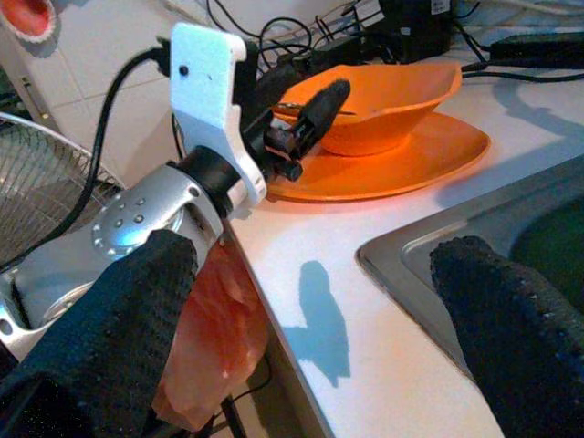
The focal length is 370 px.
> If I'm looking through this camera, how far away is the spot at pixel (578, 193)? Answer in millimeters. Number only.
255
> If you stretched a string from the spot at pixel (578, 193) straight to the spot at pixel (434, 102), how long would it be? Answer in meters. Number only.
0.119
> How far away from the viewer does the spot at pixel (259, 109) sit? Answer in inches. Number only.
9.2
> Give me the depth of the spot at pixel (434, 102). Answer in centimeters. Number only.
28.7
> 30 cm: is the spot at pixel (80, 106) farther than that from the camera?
Yes.
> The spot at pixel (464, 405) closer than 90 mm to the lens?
No.
